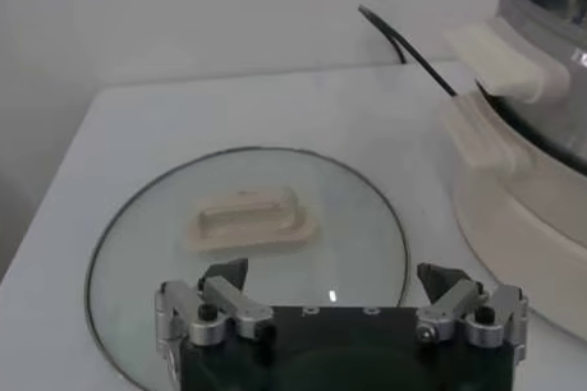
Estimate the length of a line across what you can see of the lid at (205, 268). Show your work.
True size ≈ 27.8 cm
Endpoints: (88, 317), (382, 196)
Size in pixels = √((382 − 88)² + (317 − 196)²) = 318 px
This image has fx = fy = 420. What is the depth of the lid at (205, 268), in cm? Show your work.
Depth = focal length × true size / size in pixels = 420 × 27.8 / 318 = 36.7 cm
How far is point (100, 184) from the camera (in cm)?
44.3
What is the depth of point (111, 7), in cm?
52.6
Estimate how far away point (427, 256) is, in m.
0.37
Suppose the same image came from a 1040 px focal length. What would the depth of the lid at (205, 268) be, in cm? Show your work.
Depth = focal length × true size / size in pixels = 1040 × 27.8 / 318 = 90.9 cm
